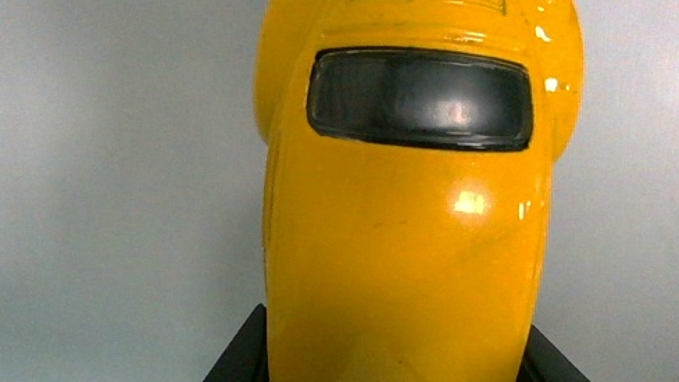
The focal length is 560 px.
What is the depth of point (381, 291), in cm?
6.9
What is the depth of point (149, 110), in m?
0.15
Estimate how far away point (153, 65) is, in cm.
15.0
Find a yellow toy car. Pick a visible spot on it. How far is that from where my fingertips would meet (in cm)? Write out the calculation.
Where the fingertips would meet: pixel (370, 309), depth: about 10.2 cm
Yellow toy car: pixel (406, 256), depth: about 6.8 cm
Forward = object depth - fingertip depth = 6.8 - 10.2 = -3.4 cm
Right of the fingertips: about 0.2 cm
Down from the fingertips: about -1.4 cm
Distance = sqrt(forward^2 + right^2 + down^2) = sqrt((-3.4)^2 + 0.2^2 + (-1.4)^2) = 3.7 cm
